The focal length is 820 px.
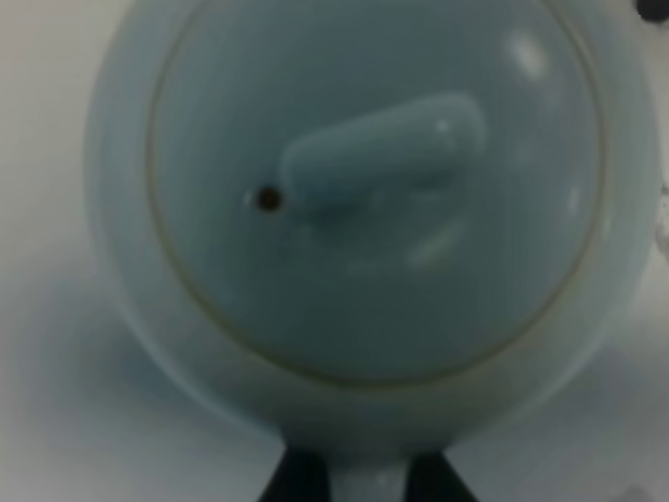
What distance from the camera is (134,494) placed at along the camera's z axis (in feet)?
0.584

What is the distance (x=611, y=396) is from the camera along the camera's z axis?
173 mm

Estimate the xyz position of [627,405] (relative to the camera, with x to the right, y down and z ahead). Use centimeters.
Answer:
(6.1, 3.2, 17.3)

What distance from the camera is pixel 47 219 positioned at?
0.590 ft

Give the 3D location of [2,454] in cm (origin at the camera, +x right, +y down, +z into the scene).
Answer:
(-7.2, 4.4, 18.0)

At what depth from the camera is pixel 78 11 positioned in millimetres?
180

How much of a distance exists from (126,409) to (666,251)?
120 mm

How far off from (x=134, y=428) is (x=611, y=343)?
0.339 feet

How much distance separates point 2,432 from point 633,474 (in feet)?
0.444

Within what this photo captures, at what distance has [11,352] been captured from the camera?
0.180m

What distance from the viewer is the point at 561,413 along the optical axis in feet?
0.569

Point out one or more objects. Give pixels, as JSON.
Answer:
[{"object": "teapot", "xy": [372, 172]}]

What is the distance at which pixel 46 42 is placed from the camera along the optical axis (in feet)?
0.591

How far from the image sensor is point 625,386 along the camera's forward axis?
0.567ft
